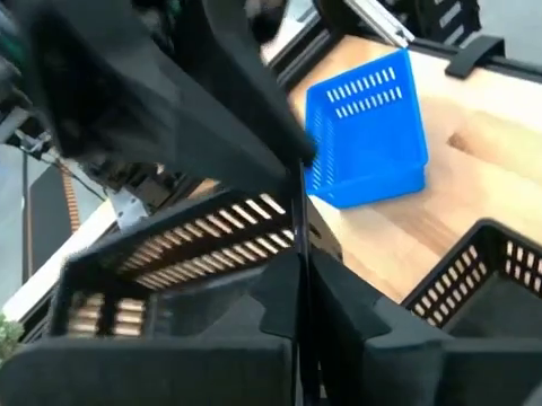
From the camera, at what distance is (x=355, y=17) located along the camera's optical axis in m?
0.508

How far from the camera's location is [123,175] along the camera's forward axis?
0.498 m

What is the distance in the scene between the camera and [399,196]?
35.1 centimetres

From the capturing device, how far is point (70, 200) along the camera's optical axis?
2.810 meters

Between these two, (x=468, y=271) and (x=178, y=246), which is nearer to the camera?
(x=178, y=246)

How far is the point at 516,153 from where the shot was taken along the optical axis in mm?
312

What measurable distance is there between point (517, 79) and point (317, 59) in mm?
267

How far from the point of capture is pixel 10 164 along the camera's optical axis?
13.881ft

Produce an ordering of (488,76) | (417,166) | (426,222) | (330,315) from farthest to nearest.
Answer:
(488,76) → (426,222) → (417,166) → (330,315)

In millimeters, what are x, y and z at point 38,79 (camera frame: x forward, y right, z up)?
(101, -65, 35)

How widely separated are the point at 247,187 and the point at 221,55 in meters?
0.046

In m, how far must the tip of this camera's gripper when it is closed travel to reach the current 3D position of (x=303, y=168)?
0.032

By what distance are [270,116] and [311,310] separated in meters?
0.062

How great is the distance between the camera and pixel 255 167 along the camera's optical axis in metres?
0.109

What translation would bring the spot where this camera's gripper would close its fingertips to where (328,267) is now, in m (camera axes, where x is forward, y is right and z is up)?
(-0.019, 0.004, 0.004)

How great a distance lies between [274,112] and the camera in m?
0.118

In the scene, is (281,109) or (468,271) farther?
(468,271)

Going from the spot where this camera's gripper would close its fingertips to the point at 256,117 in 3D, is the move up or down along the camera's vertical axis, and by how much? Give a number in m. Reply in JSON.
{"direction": "up", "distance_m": 0.049}

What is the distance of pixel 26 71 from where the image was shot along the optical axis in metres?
0.103

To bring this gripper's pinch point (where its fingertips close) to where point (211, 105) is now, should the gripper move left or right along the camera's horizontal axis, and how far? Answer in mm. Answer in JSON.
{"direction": "left", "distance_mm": 28}

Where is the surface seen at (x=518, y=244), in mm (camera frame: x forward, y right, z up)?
(230, 157, -26)

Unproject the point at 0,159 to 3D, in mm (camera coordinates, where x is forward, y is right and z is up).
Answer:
(4456, -3332, 534)

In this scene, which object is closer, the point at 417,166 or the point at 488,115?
the point at 417,166

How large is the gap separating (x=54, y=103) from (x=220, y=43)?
55 millimetres

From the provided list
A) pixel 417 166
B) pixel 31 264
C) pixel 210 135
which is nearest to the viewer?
pixel 210 135

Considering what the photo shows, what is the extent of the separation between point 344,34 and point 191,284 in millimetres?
467

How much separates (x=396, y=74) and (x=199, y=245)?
31.2 cm
